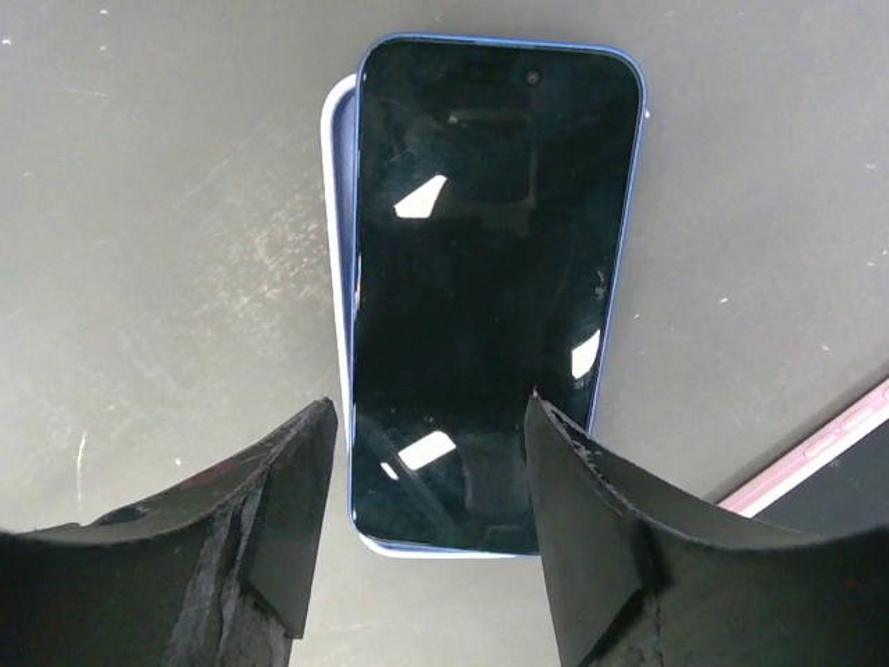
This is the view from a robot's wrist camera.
Actual length of the phone @ <495, 149>, please. I need it in cm.
14.6
How much is the width of the phone @ <495, 149>? I need it in cm.
6.9
